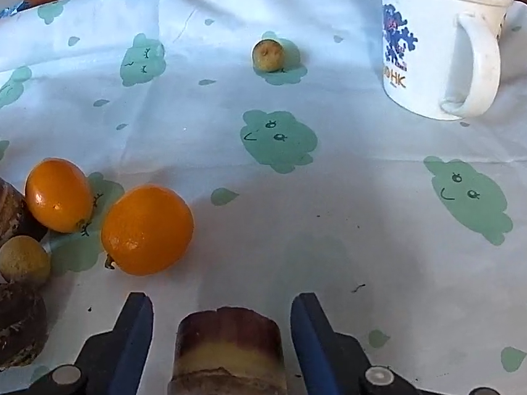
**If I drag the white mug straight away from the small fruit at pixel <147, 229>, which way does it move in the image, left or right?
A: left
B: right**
B

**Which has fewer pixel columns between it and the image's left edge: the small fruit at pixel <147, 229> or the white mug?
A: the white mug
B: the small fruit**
B

